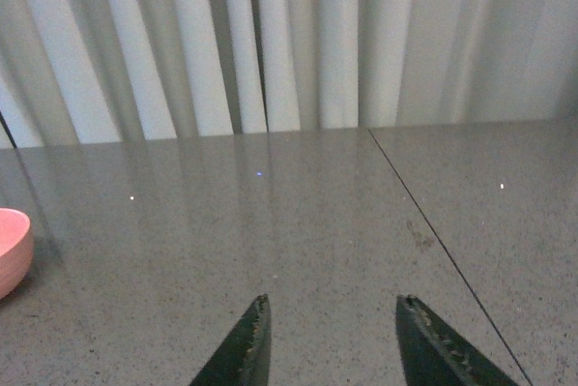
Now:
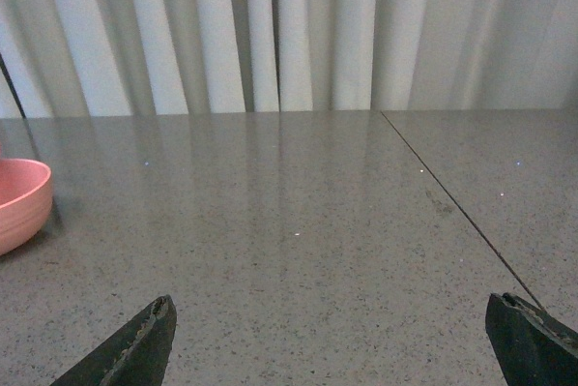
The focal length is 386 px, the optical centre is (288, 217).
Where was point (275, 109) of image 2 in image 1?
[263, 130]
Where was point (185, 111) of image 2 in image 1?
[173, 135]
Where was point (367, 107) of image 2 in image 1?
[355, 125]
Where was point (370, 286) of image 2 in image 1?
[343, 335]
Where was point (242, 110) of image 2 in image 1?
[229, 132]
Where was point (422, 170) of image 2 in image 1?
[405, 197]
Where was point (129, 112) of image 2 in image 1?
[117, 138]
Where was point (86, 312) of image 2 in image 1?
[63, 373]
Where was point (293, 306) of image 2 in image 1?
hidden
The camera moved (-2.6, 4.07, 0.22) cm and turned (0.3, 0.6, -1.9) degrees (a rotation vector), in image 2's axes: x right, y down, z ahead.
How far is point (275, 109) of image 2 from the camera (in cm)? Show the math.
Match in image 1: (263, 130)
Lens distortion: small
With the camera's turn undone = (263, 130) rotated by (-0.3, -0.6, 1.9) degrees = (262, 131)
Shift in y = 131 - 109 = 22 px
Pixels from centre = 131 - 217 = -86 px
Depth = (focal length · move down - pixels from centre · move ahead) / shift = (386 · 4.07 - (-86) · 0.22) / 22 = (1571.02 - (-18.92)) / 22 = 1589.94 / 22 = 72.3 cm
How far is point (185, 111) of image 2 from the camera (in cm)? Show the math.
Match in image 1: (173, 135)
Lens distortion: small
With the camera's turn undone = (173, 135) rotated by (-0.3, -0.6, 1.9) degrees = (171, 133)
Shift in y = 133 - 111 = 22 px
Pixels from centre = 133 - 217 = -84 px
Depth = (focal length · move down - pixels from centre · move ahead) / shift = (386 · 4.07 - (-84) · 0.22) / 22 = (1571.02 - (-18.48)) / 22 = 1589.5 / 22 = 72.2 cm
